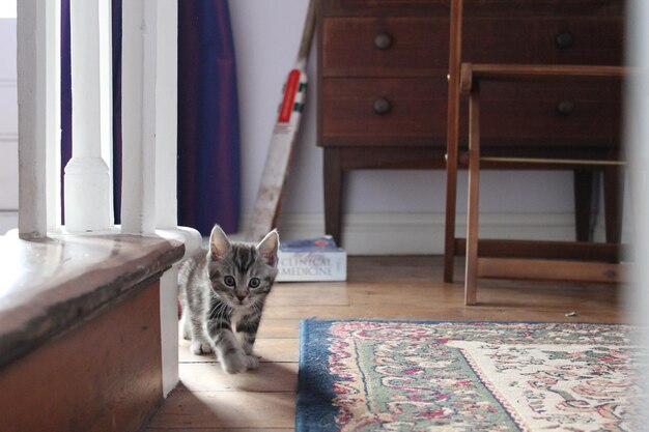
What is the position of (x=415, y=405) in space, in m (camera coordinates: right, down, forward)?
(0.13, 0.27, 1.00)

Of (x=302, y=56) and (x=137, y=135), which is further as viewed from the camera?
(x=302, y=56)

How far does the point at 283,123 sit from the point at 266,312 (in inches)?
46.2

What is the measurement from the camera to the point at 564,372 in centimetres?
118

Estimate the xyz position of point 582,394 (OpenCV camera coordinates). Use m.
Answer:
(0.38, 0.26, 1.05)

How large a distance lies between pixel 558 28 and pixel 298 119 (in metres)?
0.99

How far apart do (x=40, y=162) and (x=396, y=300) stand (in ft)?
3.83

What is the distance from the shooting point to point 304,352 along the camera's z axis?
131cm

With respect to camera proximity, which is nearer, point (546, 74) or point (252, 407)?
point (252, 407)

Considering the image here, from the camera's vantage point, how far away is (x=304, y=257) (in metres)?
2.23

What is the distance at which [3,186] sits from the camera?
2.69 m

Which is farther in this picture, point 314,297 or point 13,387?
point 314,297

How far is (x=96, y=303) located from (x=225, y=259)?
26.7 inches

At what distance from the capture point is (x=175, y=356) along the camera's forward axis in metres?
1.14

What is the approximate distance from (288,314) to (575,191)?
160cm

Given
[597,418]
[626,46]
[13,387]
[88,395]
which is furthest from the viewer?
[626,46]

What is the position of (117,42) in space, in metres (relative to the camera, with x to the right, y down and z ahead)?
(-0.66, -0.55, 2.29)

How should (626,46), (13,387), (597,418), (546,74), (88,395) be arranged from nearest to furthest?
1. (13,387)
2. (88,395)
3. (597,418)
4. (546,74)
5. (626,46)

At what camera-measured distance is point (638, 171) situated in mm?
479

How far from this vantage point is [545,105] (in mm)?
2459

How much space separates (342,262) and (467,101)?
71cm

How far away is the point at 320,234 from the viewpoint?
115 inches

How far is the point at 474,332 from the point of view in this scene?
1.48m
